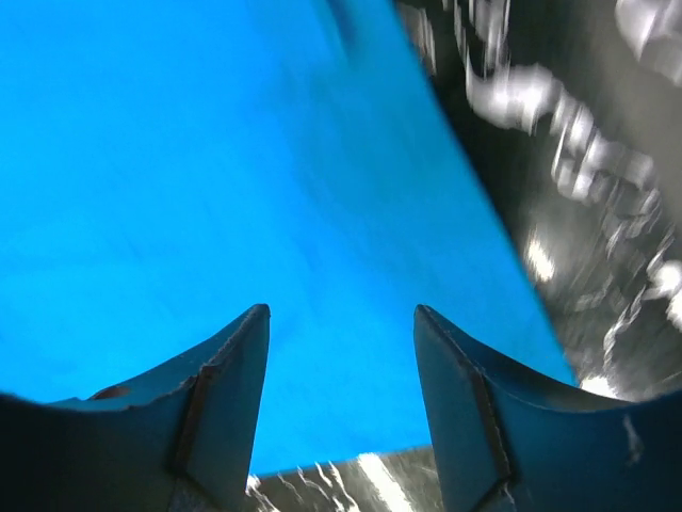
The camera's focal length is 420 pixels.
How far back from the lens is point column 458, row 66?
It's about 16.2cm away.

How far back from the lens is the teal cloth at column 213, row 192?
It's about 21.4cm away.

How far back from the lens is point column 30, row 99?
It's about 22.1cm away.

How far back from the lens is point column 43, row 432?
It's about 4.3cm away.

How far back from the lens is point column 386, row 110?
It's about 17.5cm away.

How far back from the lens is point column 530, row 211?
It's about 17.6cm away.

